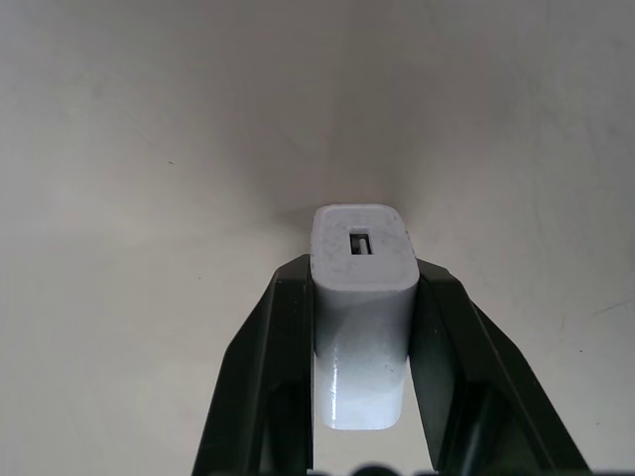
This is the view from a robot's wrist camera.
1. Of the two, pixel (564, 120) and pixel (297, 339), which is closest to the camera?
pixel (297, 339)
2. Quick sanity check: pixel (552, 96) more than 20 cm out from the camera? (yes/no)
no
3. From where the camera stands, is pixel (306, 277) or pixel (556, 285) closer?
pixel (306, 277)
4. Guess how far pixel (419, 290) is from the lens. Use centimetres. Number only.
8.0
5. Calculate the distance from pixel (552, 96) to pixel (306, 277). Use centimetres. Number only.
7.3
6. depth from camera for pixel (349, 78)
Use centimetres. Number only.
9.0
